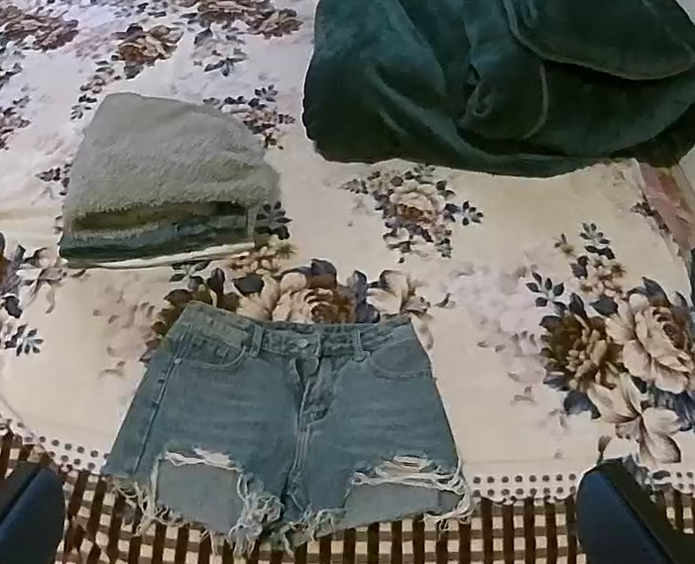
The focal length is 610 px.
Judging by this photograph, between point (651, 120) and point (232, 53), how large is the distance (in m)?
0.91

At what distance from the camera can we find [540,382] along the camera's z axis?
0.85 meters

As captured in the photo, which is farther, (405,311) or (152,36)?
(152,36)

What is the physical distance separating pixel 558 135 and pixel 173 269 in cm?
72.1

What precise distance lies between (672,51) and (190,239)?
958 millimetres

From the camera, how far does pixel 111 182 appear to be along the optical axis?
807 millimetres

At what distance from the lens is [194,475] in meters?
0.73

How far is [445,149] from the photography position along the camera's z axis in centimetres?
108.3

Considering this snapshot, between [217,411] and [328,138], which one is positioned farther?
[328,138]

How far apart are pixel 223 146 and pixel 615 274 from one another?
2.239 ft

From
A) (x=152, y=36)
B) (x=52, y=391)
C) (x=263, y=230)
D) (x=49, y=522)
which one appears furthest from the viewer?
(x=152, y=36)

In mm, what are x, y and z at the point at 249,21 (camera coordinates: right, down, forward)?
(-232, -633, 1374)

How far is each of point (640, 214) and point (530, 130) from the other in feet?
0.92

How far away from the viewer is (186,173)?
2.717ft

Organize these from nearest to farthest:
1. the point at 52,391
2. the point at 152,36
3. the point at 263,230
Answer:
1. the point at 52,391
2. the point at 263,230
3. the point at 152,36

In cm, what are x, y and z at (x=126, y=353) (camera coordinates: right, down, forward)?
(-31.7, 10.2, 83.4)

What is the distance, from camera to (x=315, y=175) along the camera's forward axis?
3.554 ft

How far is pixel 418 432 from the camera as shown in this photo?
0.79 metres

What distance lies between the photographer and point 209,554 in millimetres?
677

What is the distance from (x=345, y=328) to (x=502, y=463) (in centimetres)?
29.5

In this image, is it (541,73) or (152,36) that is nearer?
(541,73)

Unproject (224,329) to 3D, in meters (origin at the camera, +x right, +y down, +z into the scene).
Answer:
(-0.177, 0.069, 0.871)

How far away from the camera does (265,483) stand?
0.72m
